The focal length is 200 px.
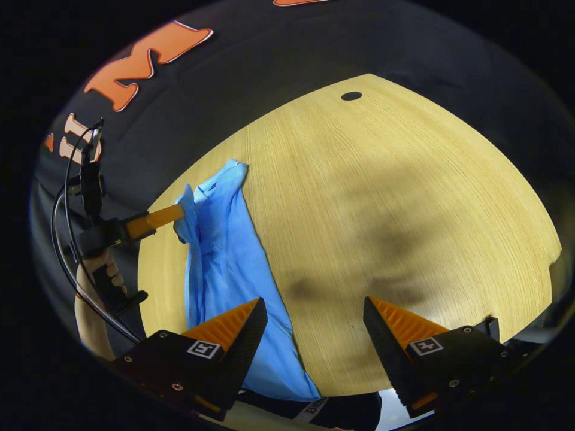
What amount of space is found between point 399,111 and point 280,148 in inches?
10.36

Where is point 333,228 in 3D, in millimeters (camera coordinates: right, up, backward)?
(59, -20, -239)

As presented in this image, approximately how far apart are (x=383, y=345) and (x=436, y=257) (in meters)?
0.13

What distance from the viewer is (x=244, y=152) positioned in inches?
18.33

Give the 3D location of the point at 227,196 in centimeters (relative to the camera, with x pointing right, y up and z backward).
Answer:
(-12.2, 4.5, -37.6)

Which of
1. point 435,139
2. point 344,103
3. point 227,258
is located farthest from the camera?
point 344,103

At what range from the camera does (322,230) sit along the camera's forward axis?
24.7 centimetres

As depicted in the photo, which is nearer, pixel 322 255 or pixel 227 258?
pixel 322 255

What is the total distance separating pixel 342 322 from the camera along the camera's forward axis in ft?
0.59

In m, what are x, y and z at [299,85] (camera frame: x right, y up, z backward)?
(0.019, 0.441, -0.448)

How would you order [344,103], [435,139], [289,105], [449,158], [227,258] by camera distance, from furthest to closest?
[289,105] > [344,103] > [227,258] > [435,139] > [449,158]

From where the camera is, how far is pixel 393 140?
24.9 centimetres

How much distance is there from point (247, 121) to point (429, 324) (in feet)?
2.19

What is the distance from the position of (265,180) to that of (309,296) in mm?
248

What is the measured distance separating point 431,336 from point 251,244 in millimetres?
273

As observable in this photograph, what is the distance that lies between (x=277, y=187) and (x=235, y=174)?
0.12 meters

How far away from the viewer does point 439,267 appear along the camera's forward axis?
0.15 metres

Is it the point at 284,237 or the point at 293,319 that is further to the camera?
the point at 284,237

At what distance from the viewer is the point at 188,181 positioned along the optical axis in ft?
1.92

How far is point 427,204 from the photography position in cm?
18.4

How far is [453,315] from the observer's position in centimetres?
11.4

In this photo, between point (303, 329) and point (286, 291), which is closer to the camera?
point (303, 329)

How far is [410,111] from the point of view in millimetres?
256
